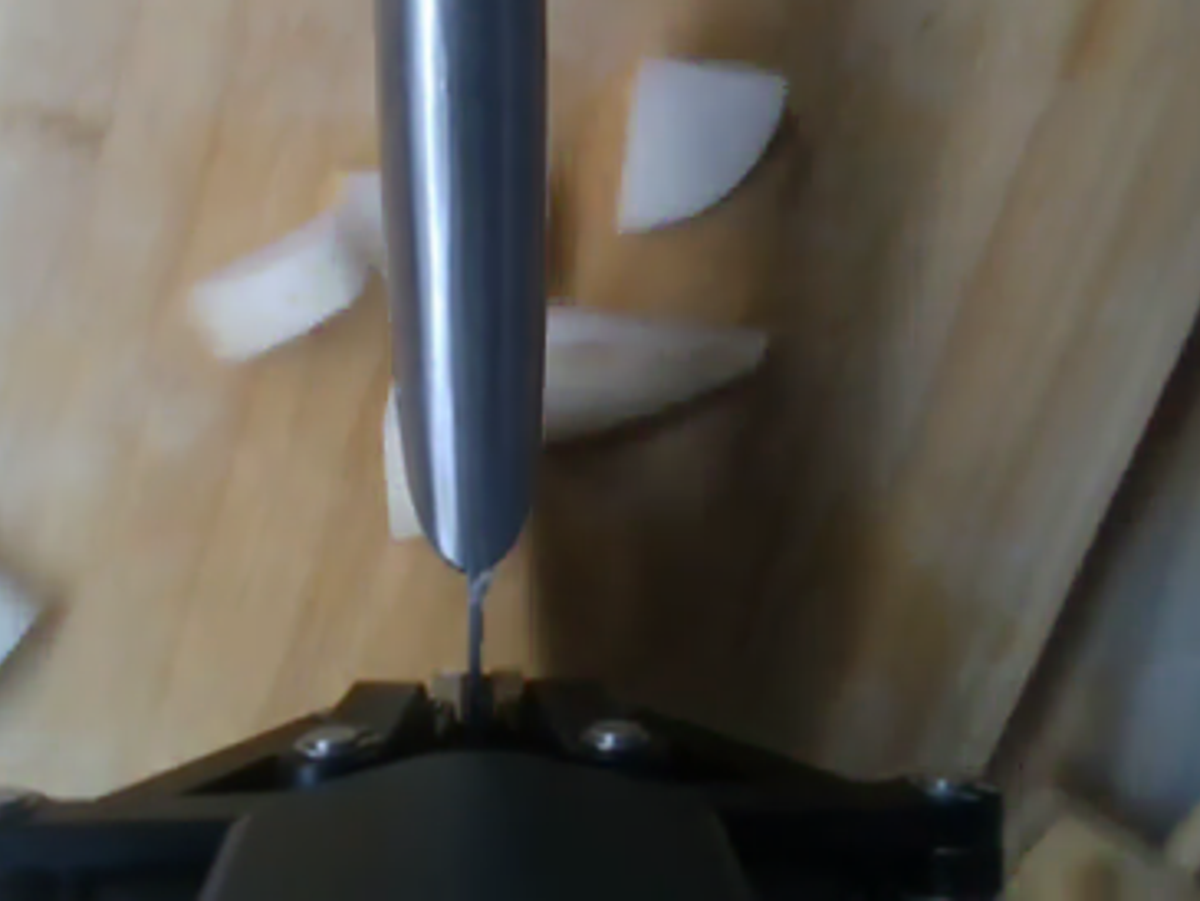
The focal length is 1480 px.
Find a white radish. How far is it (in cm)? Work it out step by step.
Position in the image: (708, 106)
Endpoints: (693, 214), (712, 64)
Size in pixels = √((712 − 693)² + (214 − 64)²) = 151 px
Actual size ≈ 2.8 cm
Distance = focal length × actual size / size in pixels = 1480 × 2.8 / 151 = 27.4 cm
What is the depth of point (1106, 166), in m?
0.28
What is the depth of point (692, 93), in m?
0.27
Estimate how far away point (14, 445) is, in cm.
29.9
